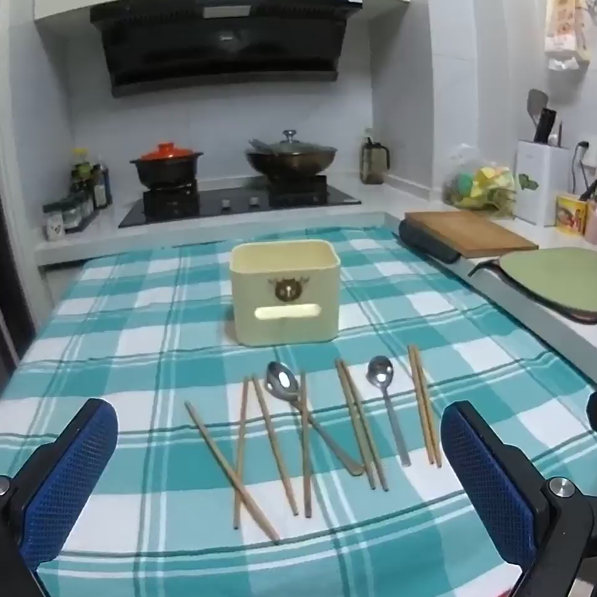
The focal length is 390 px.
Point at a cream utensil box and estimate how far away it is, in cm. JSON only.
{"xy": [284, 286], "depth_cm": 54.0}
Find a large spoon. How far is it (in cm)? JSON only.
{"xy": [281, 383], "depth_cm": 47.4}
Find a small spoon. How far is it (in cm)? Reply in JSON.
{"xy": [379, 369], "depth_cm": 48.6}
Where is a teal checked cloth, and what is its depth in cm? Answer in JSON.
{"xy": [155, 579], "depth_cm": 24.8}
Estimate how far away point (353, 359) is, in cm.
54.3
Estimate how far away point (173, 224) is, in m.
1.04
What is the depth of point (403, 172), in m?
1.34
